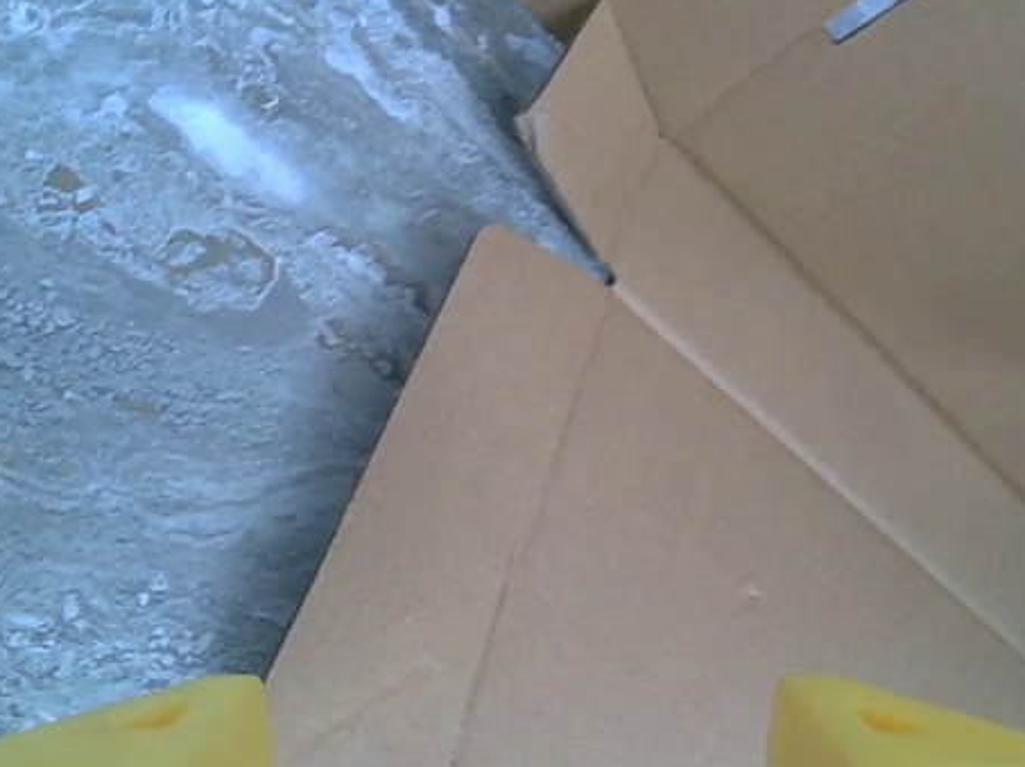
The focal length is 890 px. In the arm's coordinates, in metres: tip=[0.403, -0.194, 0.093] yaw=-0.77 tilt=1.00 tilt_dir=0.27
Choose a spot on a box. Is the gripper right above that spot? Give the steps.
Box: at (874, 424)
Going straight down, the gripper lands at: (240, 725)
Gap right in the image: about 0.209 m
Gap up in the image: about 0.095 m
Image right, in the arm's axes = (cos(yaw), sin(yaw)) = (cos(-0.77), sin(-0.77)) = (0.718, -0.696)
Image up, in the arm's axes = (-sin(yaw), cos(yaw)) = (0.696, 0.718)
Move = gap right * image right + gap up * image up = 0.209 * (0.718, -0.696) + 0.095 * (0.696, 0.718) = (0.216, -0.077) m
Target = tip + move = (0.403, -0.194) + (0.216, -0.077) = (0.619, -0.271) m
Distance to move = sqrt(0.216^2 + (-0.077)^2) = 0.229 m
Lined up (within 0.02 m)? 0.229 >= 0.02, so no
